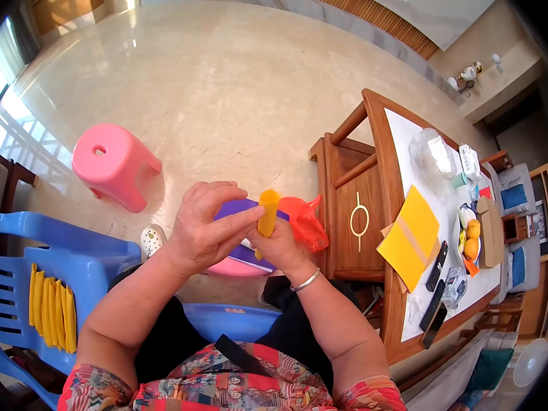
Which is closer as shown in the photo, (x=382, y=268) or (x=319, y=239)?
(x=382, y=268)

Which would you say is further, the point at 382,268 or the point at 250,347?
the point at 382,268

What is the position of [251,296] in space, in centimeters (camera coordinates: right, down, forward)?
(-9.4, 38.6, 83.4)

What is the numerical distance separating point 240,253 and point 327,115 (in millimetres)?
1041

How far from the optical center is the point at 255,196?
982mm

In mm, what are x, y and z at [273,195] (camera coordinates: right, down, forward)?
(-1, -13, 280)

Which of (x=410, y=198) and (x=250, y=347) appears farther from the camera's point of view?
(x=410, y=198)

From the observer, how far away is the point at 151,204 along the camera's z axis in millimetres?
868

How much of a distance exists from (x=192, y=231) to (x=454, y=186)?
76.8 cm

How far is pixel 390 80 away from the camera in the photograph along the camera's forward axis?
1466 mm

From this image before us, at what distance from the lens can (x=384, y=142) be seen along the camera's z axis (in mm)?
543

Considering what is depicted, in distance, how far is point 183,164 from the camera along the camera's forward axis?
3.134ft

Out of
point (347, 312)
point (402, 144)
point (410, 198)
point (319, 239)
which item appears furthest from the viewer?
point (319, 239)

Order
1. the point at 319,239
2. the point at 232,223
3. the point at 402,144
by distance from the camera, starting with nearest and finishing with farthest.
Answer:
the point at 232,223
the point at 402,144
the point at 319,239

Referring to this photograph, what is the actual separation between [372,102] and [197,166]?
80.7cm

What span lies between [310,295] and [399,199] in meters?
0.36

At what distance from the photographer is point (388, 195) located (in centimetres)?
49.9

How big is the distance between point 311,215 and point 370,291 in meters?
0.41

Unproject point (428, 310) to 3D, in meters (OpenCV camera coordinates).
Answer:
(0.468, 0.307, 0.442)

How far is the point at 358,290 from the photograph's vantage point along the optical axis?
74.6cm

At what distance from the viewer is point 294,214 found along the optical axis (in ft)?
2.66

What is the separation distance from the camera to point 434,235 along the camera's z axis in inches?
19.78

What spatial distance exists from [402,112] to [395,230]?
488 mm
